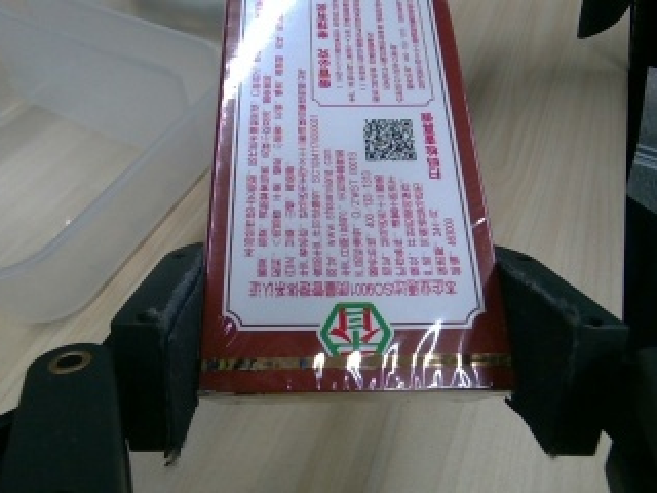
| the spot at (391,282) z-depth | 3 in |
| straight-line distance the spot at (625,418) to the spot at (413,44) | 4 in |
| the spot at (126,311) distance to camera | 3 in |
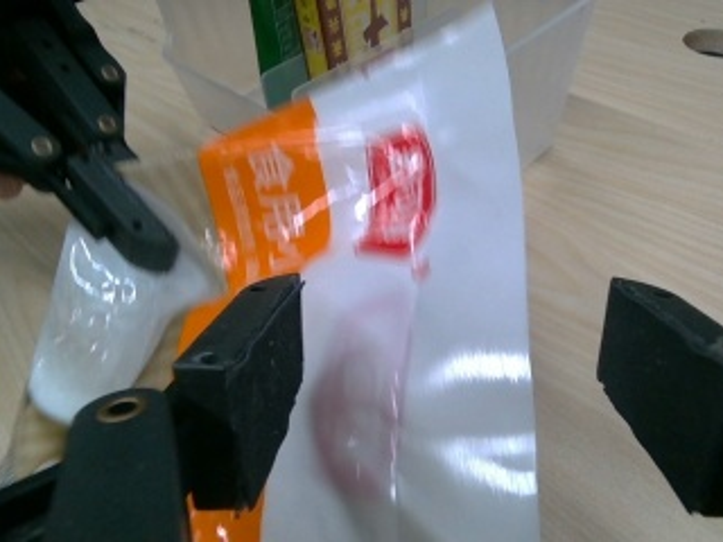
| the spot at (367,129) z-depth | 6 in |
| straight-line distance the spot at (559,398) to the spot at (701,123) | 9 in |
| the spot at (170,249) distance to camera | 6 in |
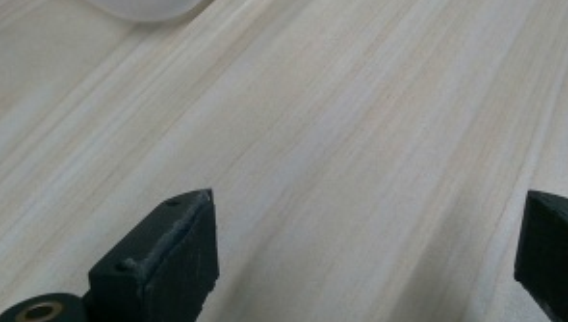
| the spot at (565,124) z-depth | 5 in |
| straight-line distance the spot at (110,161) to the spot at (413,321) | 4 in |
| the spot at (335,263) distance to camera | 5 in |
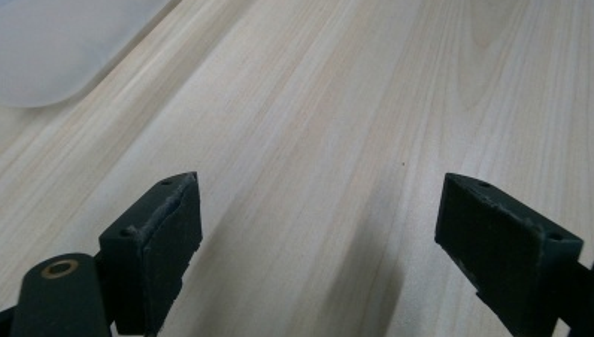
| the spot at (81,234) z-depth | 4 in |
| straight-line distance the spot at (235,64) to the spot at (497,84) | 5 in |
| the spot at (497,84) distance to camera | 6 in |
